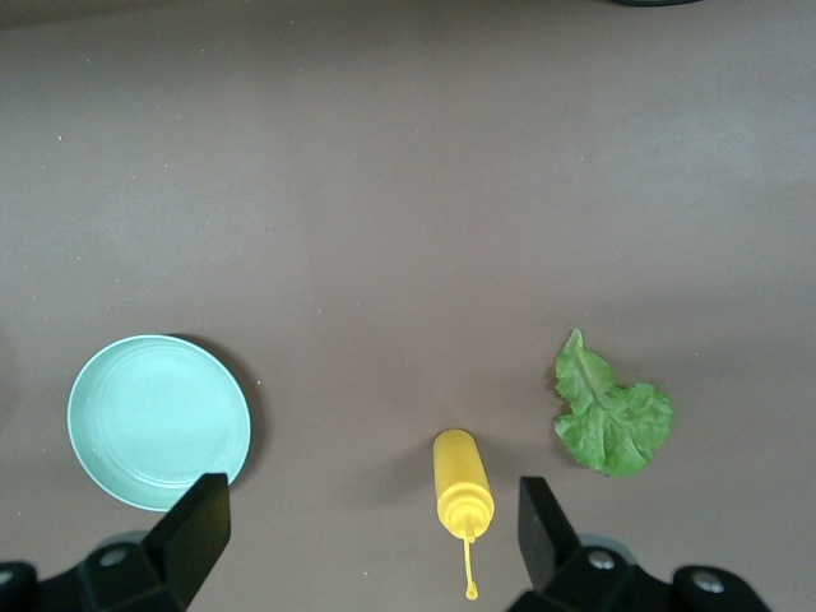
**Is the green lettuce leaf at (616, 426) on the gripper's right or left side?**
Right, I think.

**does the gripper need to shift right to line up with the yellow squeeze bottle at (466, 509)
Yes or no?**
yes

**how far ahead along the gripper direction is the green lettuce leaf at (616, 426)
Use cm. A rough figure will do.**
Around 36 cm to go.

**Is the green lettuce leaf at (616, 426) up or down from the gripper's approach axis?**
You'd move down.

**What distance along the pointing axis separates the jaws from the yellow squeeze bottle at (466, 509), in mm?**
224 mm.

